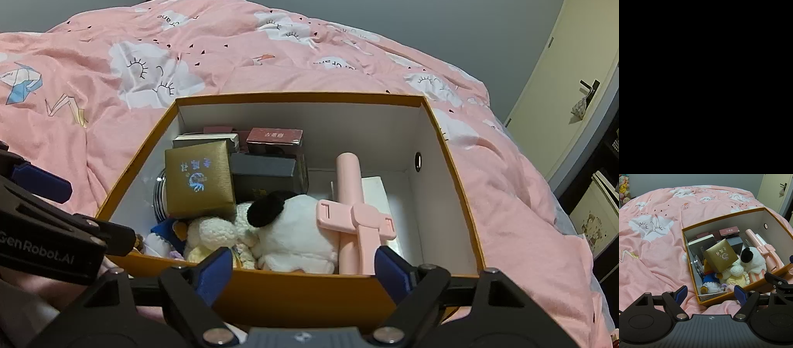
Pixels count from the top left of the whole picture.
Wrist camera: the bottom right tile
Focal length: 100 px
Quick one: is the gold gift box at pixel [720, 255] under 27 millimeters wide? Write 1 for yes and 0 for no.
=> 0
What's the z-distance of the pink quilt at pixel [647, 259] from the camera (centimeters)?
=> roughly 29.3 centimeters
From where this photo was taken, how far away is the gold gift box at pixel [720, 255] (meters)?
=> roughly 0.223 meters
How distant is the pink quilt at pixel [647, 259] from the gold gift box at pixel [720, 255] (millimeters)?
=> roughly 247 millimeters
